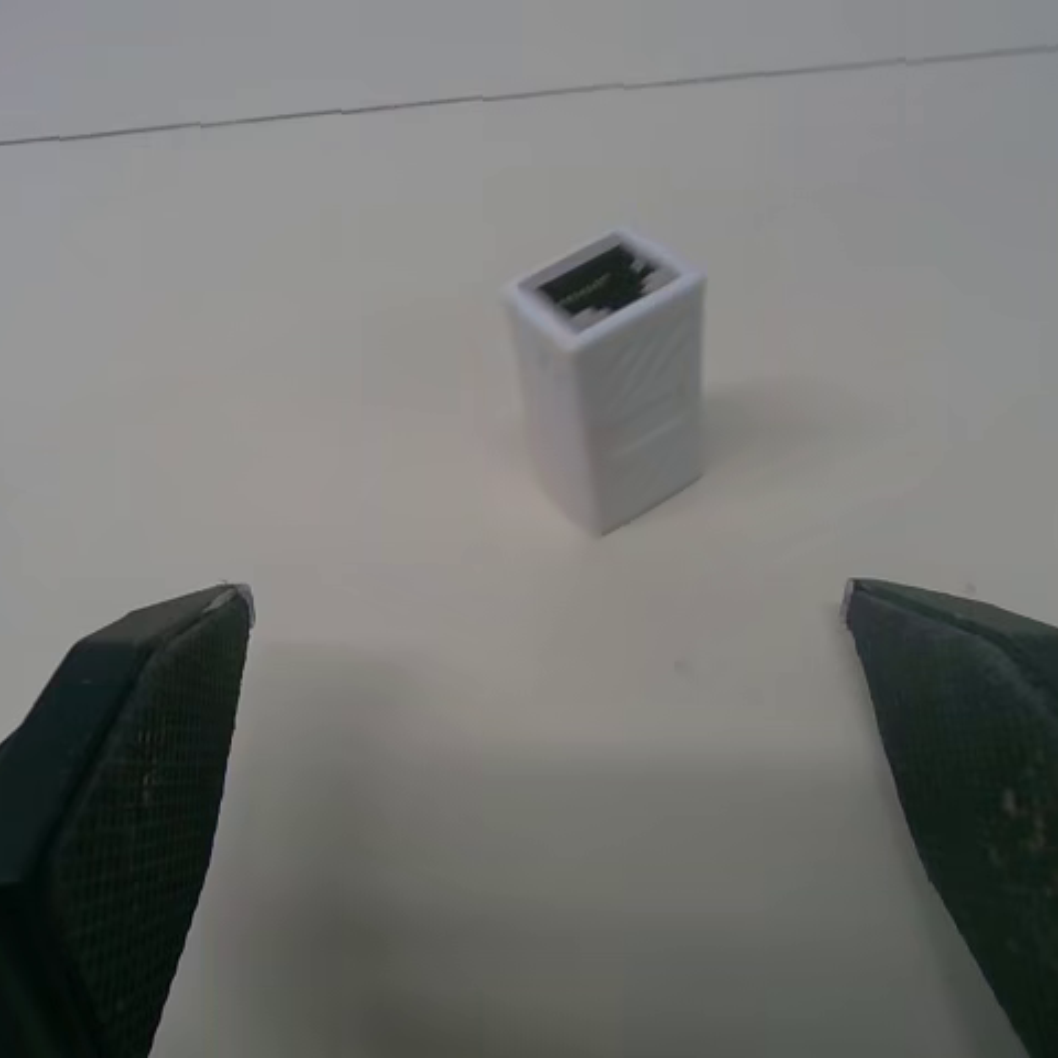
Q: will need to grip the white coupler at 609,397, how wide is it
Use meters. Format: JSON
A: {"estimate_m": 0.024}
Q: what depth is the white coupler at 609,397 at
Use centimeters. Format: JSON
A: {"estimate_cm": 10.7}
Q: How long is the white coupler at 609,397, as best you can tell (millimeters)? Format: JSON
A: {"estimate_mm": 38}
